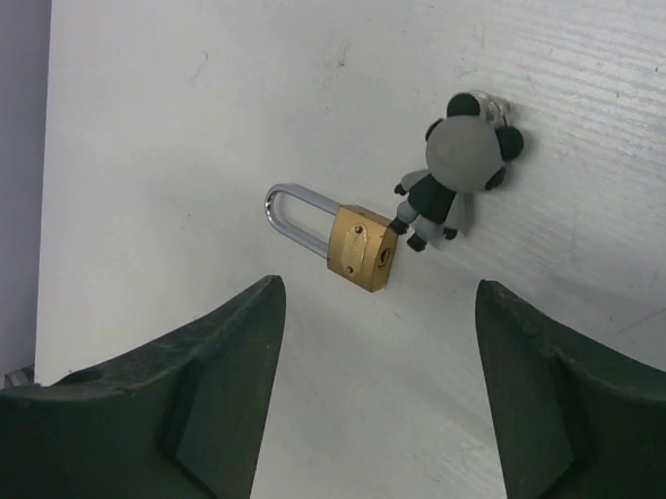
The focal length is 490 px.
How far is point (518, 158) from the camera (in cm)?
16.8
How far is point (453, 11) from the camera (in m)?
0.175
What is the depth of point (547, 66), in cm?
15.8
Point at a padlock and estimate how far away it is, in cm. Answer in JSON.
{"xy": [357, 252], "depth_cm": 20.2}
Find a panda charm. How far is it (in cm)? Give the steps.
Position in the image: (474, 142)
Edge pixels: (413, 223), (504, 104)
Size in the image = √((504 − 413)² + (223 − 104)²) = 150 px
Physical size ≈ 5.2 cm
Depth = focal length × physical size / size in the image = 490 × 5.2 / 150 = 17.0 cm
